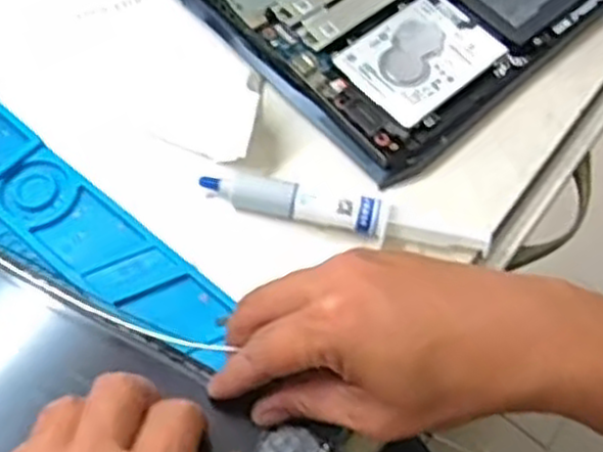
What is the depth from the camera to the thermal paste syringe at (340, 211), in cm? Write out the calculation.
Opposite edges: (199, 186), (482, 243)
Physical span across the line of sight ≈ 16.8 cm
Span in pixels = √((482 − 199)² + (243 − 186)²) = 289 px
Focal length ≈ 780 px
Depth = focal length × physical span ÷ span in pixels = 780 × 16.8 ÷ 289 = 45.3 cm
